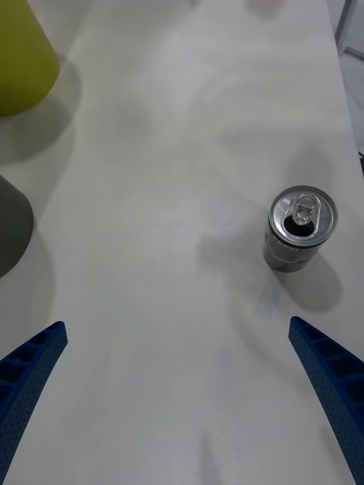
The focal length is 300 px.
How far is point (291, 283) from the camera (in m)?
0.322
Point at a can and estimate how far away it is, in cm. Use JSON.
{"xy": [296, 224], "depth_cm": 23.9}
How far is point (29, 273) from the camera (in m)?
0.393
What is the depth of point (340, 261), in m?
0.318
